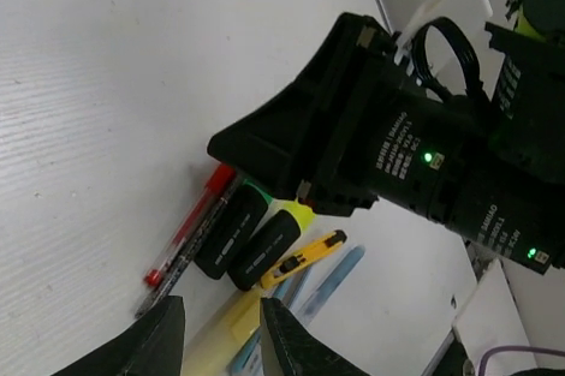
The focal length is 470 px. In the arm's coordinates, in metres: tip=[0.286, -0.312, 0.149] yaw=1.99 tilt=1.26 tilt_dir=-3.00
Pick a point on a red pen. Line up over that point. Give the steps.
Red pen: pixel (156, 276)
Where the gripper would land: (58, 337)
Error right in the picture ≈ 0.055 m
Error up in the picture ≈ 0.041 m
Picture right, in the arm's axes = (cos(yaw), sin(yaw)) = (cos(1.99), sin(1.99)) = (-0.407, 0.913)
Picture up, in the arm's axes = (-sin(yaw), cos(yaw)) = (-0.913, -0.407)
Move = error right · picture right + error up · picture up = 0.055 · (-0.407, 0.913) + 0.041 · (-0.913, -0.407) = (-0.060, 0.034) m
Target = tip + move = (0.286, -0.312) + (-0.060, 0.034) = (0.226, -0.278) m
Length of the move = √((-0.060)² + 0.034²) = 0.069 m
Lined up to begin with (within 0.02 m)? 0.069 ≥ 0.02, so no
